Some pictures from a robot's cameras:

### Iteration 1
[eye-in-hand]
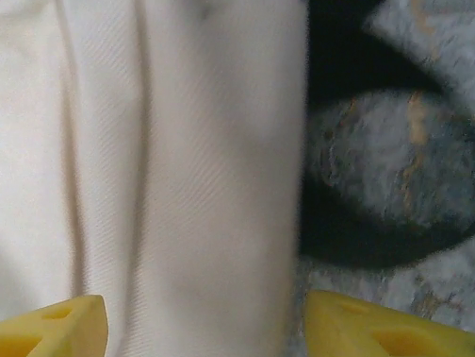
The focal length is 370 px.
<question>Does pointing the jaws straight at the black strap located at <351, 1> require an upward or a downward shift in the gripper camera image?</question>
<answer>up</answer>

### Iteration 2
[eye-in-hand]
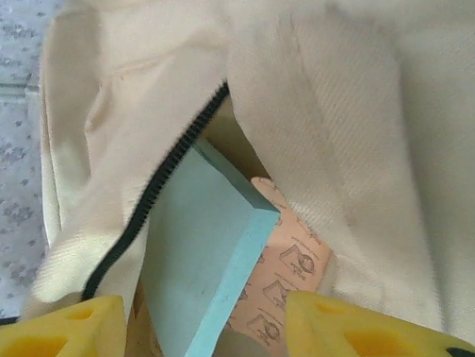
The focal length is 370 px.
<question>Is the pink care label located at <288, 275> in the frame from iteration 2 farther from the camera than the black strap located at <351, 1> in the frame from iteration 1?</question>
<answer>yes</answer>

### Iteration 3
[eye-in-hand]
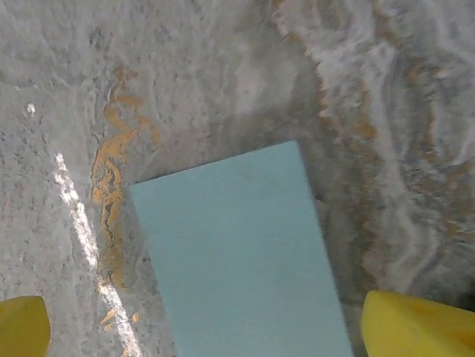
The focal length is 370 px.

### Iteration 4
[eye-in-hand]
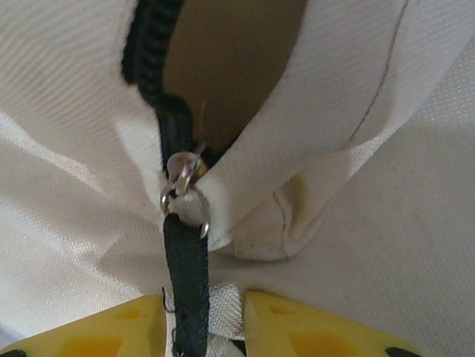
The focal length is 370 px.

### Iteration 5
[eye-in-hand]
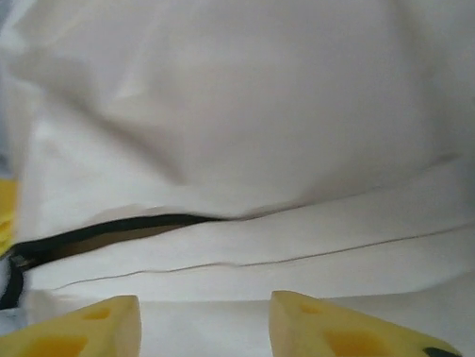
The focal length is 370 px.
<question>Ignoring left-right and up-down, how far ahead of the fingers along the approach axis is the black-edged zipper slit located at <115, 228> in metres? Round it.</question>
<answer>0.08</answer>
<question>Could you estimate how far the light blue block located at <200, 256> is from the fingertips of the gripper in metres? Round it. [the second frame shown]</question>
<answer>0.04</answer>
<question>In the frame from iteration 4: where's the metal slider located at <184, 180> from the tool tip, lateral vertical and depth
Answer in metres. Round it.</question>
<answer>left 0.00, up 0.04, back 0.00</answer>
